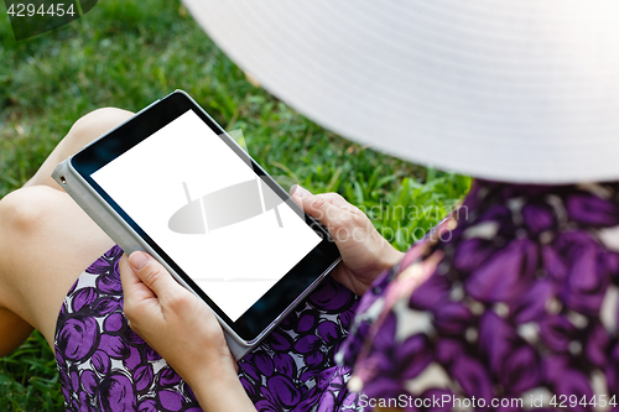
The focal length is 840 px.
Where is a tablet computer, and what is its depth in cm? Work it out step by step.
Location: (203, 214)
Endpoints: (104, 135), (305, 296)
Span in the image = √((305 − 104)² + (296 − 135)²) = 258 px
Actual span ≈ 20.1 cm
Distance = focal length × actual span ÷ span in the image = 840 × 20.1 ÷ 258 = 65.4 cm
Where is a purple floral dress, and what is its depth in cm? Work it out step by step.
Location: (152, 380)
Endpoints: (56, 348), (348, 368)
Span in the image = √((348 − 56)² + (368 − 348)²) = 293 px
Actual span ≈ 22.6 cm
Distance = focal length × actual span ÷ span in the image = 840 × 22.6 ÷ 293 = 64.8 cm
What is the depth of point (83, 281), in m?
0.659
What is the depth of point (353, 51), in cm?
44.9
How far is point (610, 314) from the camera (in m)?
0.457
